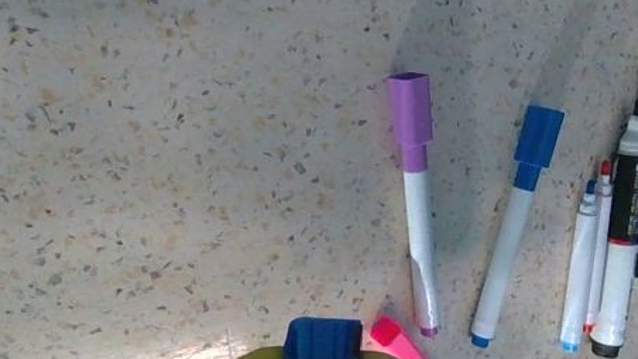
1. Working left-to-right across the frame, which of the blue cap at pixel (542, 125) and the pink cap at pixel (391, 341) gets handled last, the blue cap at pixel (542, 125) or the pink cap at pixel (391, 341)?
The blue cap.
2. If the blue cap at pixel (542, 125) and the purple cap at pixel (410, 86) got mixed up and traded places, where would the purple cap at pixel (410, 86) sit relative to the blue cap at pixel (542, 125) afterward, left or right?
Right.
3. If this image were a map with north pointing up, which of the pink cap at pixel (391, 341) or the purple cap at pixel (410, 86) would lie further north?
The purple cap.
